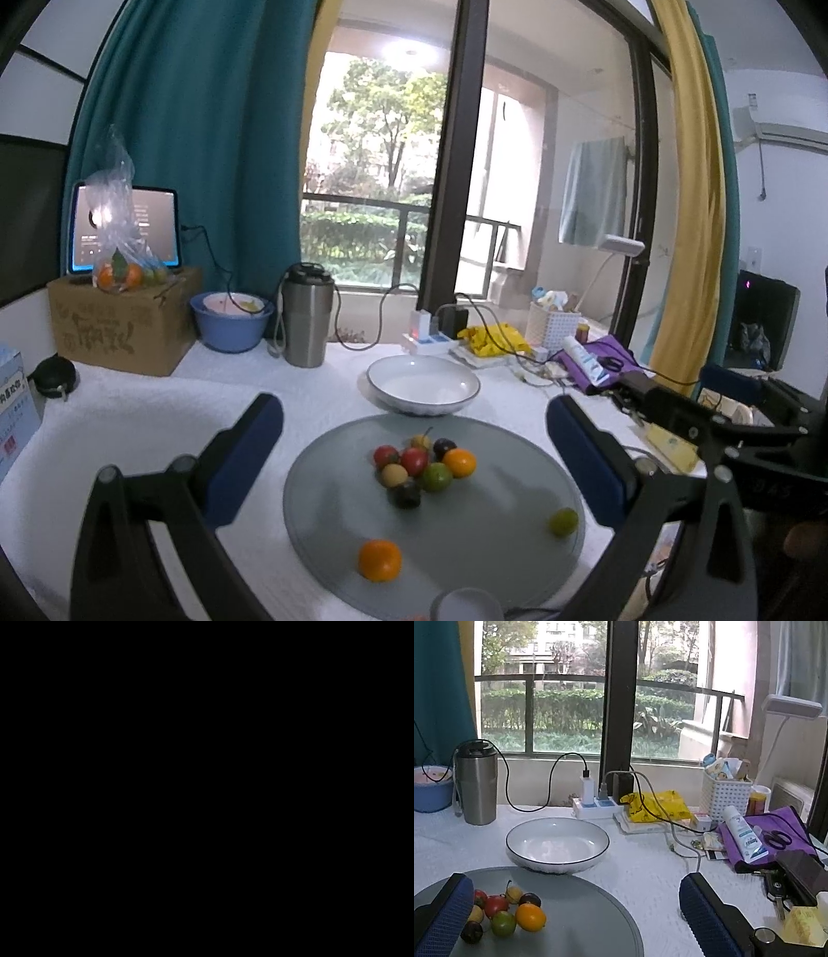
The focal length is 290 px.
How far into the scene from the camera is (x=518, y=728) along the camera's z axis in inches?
79.06

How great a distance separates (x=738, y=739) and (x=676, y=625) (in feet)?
3.284

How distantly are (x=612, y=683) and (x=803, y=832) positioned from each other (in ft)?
1.850

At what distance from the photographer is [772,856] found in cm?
46.8

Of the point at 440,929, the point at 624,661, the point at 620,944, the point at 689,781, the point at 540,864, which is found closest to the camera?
the point at 440,929

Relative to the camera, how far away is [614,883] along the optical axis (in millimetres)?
424

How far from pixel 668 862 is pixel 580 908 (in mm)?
194

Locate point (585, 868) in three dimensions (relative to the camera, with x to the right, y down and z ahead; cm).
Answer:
(-5.3, 12.3, 43.1)

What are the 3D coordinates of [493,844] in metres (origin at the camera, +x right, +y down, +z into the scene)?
(-0.233, 0.104, 0.488)

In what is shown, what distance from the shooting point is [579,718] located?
208.1 centimetres

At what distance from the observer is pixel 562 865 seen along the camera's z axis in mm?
403

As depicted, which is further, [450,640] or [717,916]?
[450,640]

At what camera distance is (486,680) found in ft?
6.002

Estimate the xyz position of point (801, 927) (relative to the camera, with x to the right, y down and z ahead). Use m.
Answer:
(0.223, 0.159, 0.266)

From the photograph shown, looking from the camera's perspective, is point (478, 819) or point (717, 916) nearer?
point (717, 916)

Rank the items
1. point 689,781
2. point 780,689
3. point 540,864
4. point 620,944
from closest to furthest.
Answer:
point 620,944
point 540,864
point 780,689
point 689,781

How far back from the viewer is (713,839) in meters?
0.538

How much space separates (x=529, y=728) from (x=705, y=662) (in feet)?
4.645

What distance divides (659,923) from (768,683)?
6.477 feet

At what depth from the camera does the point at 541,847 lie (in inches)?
19.37

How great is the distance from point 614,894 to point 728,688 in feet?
6.573

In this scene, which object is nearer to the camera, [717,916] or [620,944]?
[717,916]

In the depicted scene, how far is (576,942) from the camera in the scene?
0.300 metres
